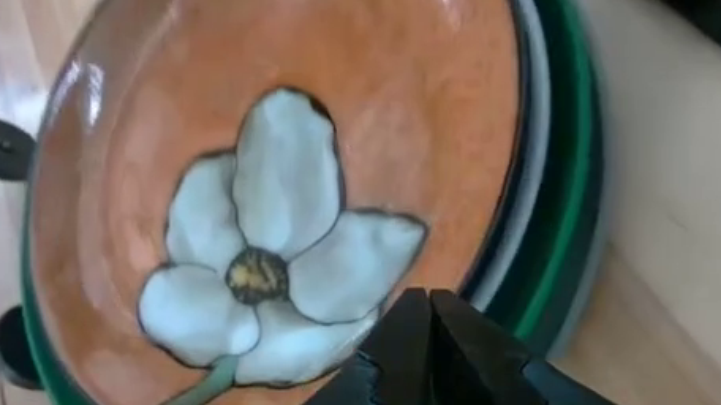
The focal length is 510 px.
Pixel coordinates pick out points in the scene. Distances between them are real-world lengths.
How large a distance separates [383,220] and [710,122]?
0.108 m

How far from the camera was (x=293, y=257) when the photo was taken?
0.169 meters

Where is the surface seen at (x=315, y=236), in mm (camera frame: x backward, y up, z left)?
(-167, -11, 14)

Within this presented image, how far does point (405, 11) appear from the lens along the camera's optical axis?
165 millimetres

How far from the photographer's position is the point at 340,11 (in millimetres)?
182

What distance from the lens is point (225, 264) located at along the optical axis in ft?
0.599

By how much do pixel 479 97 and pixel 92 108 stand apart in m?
0.171

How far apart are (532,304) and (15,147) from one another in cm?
31.2

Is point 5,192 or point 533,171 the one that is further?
point 5,192

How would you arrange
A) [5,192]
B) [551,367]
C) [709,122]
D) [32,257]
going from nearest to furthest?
[551,367] < [709,122] < [32,257] < [5,192]

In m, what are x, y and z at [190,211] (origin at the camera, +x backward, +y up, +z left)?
(-0.197, -0.003, 0.064)

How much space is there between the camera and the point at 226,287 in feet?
0.590

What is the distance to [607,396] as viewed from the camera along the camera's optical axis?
5.94 inches

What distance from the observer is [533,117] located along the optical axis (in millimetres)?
132

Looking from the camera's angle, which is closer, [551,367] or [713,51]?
[551,367]

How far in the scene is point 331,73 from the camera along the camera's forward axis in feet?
0.593

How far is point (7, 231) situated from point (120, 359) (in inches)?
7.33

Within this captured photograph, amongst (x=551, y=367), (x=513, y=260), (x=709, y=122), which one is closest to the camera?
(x=551, y=367)

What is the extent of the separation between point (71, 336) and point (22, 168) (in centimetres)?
15.6

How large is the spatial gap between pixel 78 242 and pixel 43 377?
57 millimetres

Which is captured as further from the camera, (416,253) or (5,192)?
(5,192)

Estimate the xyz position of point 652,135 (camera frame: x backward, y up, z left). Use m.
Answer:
(-0.164, 0.022, -0.096)

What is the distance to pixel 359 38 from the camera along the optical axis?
0.579ft
